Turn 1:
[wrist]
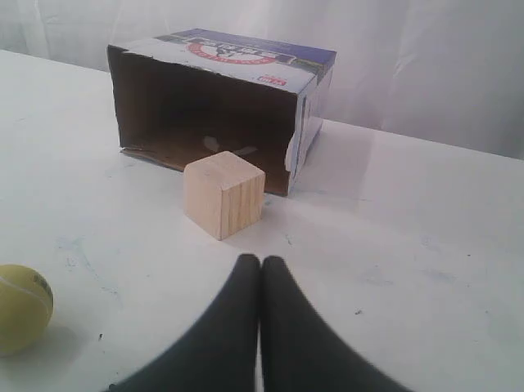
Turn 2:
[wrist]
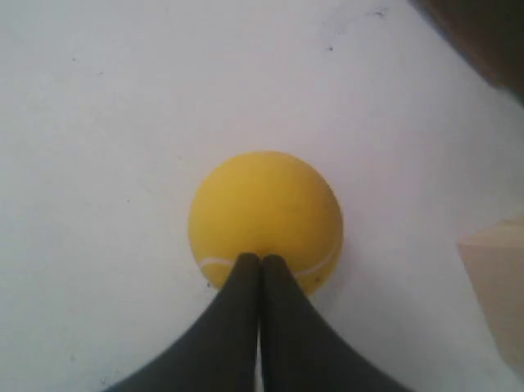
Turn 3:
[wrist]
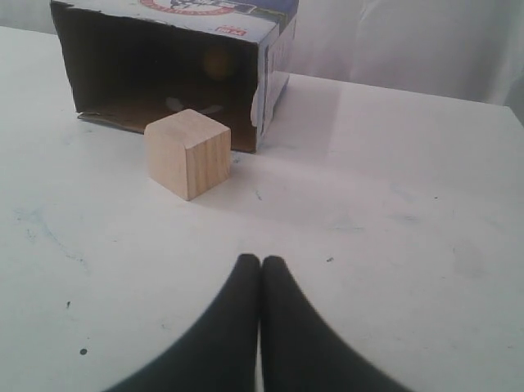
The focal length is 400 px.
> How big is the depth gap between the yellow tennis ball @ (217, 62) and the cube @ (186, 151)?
26.1 cm
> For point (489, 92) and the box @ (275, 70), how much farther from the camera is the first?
21.6 cm
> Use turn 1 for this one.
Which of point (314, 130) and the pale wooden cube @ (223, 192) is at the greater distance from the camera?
Point (314, 130)
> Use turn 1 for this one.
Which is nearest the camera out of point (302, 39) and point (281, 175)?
Point (281, 175)
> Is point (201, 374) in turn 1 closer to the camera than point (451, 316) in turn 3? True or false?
True
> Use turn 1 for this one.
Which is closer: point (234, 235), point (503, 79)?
Point (234, 235)
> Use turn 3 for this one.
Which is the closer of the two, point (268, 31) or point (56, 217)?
Point (56, 217)
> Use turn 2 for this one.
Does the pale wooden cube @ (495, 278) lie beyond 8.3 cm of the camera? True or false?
True
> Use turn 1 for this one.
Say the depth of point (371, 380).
6.2 cm
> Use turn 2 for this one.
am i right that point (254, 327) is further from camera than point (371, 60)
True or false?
False
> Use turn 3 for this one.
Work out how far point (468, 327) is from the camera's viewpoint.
30.2 cm
